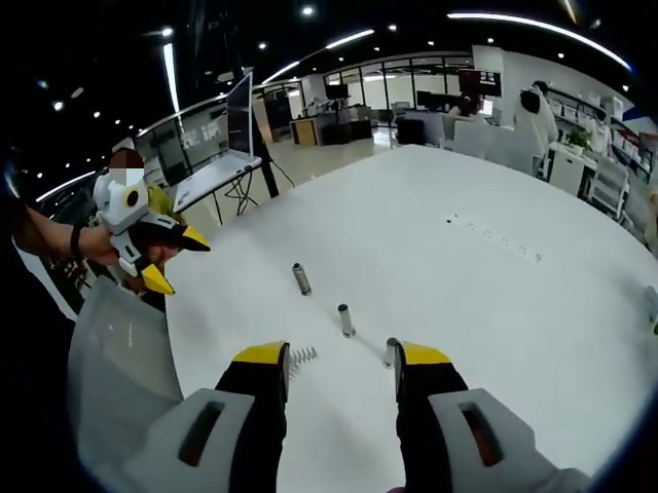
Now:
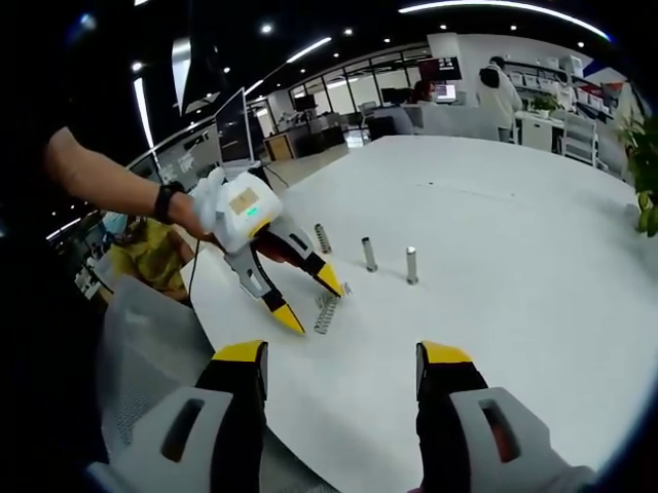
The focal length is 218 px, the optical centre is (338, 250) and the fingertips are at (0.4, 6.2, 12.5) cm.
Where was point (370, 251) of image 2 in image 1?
[348, 319]
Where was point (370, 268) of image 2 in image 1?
[347, 333]
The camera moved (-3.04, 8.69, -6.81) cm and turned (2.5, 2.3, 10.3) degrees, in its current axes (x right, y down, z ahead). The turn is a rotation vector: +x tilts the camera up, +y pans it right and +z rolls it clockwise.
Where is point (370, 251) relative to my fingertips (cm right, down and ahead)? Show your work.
Match in image 1: (348, 319)
Lens distortion: small
Without the rotation = (348, 319) rotated by (-2.5, -2.3, -10.3) degrees = (353, 327)
Disparity in y = 327 - 251 = 76 px
Pixels from centre = 327 - 250 = 77 px
Depth = (focal length * move down - pixels from centre * move ahead) / disparity = (218 * 8.69 - 77 * (-6.81)) / 76 = (1894.42 - (-524.37)) / 76 = 2418.79 / 76 = 31.8 cm
Right of the camera ~ 4.7 cm
Down from the camera ~ 0.0 cm
Offset = (right, down, depth) - fingertips = (4.7, 0.0, 31.8) - (0.4, 6.2, 12.5) = (4.3, -6.2, 19.3) cm
Between the fingers? no
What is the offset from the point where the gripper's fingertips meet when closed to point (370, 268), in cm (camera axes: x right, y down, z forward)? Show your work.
Match in image 1: (347, 333)
Lens distortion: small
Without the rotation = (347, 333) rotated by (-2.5, -2.3, -10.3) degrees = (354, 342)
Disparity in y = 342 - 268 = 74 px
Pixels from centre = 342 - 250 = 92 px
Depth = (focal length * move down - pixels from centre * move ahead) / disparity = (218 * 8.69 - 92 * (-6.81)) / 74 = (1894.42 - (-626.52)) / 74 = 2520.94 / 74 = 34.1 cm
Right of the camera = (x - centre x) * depth / focal length = (370 - 338) * 34.1 / 218 = 5.0 cm
Down from the camera = (y - centre y) * depth / focal length = (268 - 250) * 34.1 / 218 = 2.8 cm
Offset = (right, down, depth) - fingertips = (5.0, 2.8, 34.1) - (0.4, 6.2, 12.5) = (4.6, -3.4, 21.6) cm
Between the fingers? no
